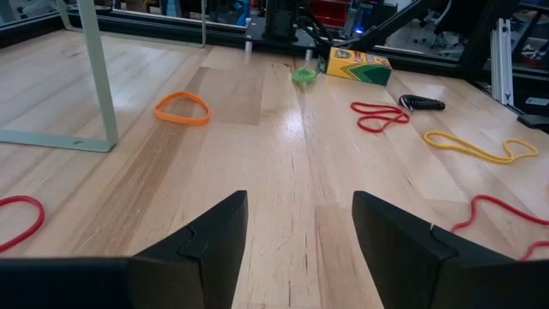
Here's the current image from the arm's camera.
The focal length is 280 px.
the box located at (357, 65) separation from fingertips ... 373 millimetres
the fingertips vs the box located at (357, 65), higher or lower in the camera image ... lower
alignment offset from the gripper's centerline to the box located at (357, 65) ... right: 112 millimetres; up: 42 millimetres
